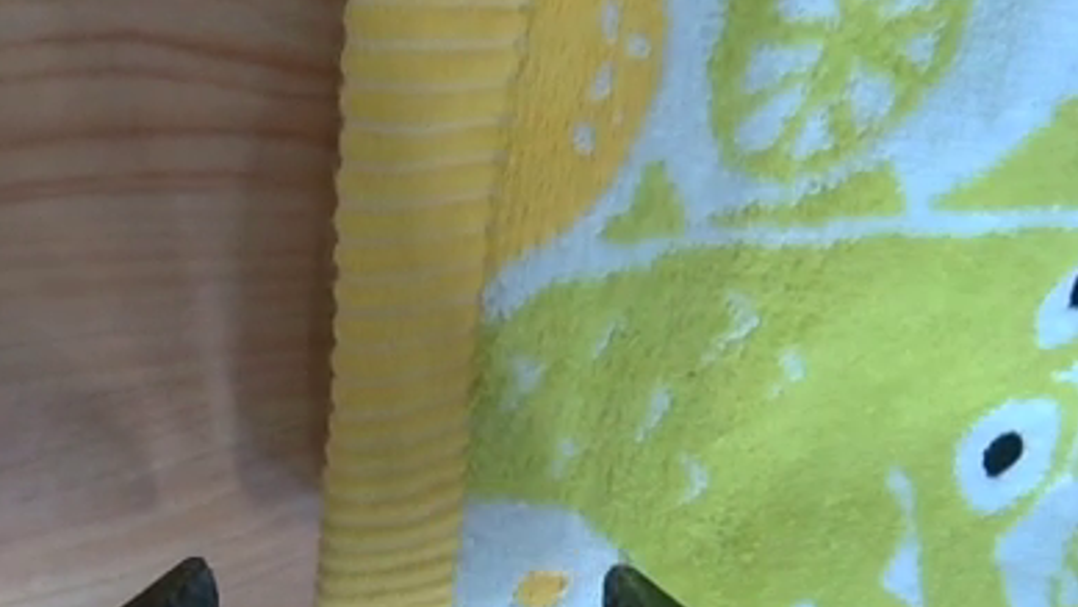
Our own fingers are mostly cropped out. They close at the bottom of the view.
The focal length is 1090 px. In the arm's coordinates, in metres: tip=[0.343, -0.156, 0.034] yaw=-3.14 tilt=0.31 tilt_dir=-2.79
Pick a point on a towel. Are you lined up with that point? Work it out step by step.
Towel: pixel (813, 217)
Where the gripper would land: (398, 571)
Offset right in the picture ≈ 0.061 m
Offset up in the picture ≈ 0.041 m
Picture right, in the arm's axes = (cos(yaw), sin(yaw)) = (cos(-3.14), sin(-3.14)) = (-1.000, -0.002)
Picture up, in the arm's axes = (-sin(yaw), cos(yaw)) = (0.002, -1.000)
Move = offset right × picture right + offset up × picture up = 0.061 × (-1.000, -0.002) + 0.041 × (0.002, -1.000) = (-0.061, -0.041) m
Goal = tip + move = (0.343, -0.156) + (-0.061, -0.041) = (0.282, -0.197) m
Distance to move = √((-0.061)² + (-0.041)²) = 0.073 m
Lined up (within 0.02 m)? 0.073 ≥ 0.02, so no
